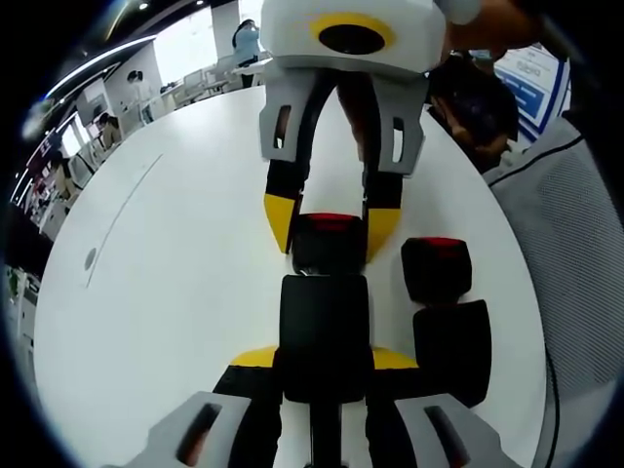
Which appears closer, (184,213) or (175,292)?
(175,292)

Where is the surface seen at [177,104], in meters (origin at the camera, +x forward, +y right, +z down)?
(2.215, -2.431, -2.430)

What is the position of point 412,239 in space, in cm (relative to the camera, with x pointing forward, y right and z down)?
(14.4, 6.9, -0.7)

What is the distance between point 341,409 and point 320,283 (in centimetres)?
8.2

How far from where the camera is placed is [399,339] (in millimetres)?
129

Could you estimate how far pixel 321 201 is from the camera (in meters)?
0.196

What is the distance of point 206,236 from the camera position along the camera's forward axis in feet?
0.577

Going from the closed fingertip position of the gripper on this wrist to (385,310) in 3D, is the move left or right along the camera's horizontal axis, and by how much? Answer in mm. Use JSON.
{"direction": "right", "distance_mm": 43}

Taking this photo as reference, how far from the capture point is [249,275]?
156 mm

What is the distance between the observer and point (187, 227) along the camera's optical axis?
0.598 ft

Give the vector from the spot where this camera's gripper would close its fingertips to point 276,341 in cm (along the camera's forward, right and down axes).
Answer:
(1.4, -3.4, 0.6)

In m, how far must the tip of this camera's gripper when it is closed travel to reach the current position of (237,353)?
0.065

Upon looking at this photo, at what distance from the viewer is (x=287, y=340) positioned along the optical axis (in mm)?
101

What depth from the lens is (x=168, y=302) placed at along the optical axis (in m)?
0.140

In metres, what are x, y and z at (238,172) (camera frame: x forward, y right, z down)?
(0.226, -0.101, -0.093)

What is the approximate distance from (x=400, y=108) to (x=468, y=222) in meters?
0.157

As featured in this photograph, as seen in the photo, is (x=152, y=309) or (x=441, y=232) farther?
(x=441, y=232)

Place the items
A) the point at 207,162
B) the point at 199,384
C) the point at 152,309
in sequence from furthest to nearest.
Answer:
the point at 207,162 > the point at 152,309 > the point at 199,384

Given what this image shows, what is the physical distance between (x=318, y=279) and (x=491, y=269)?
0.177 m

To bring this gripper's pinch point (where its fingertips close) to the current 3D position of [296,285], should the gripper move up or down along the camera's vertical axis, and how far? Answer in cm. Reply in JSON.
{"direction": "up", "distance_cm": 3.7}

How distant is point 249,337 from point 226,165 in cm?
21.5

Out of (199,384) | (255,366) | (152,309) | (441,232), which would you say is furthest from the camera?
(441,232)

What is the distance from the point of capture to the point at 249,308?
0.142m

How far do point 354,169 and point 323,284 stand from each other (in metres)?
0.159

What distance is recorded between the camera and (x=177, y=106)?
7.369 ft

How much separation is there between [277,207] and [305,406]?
0.138 m
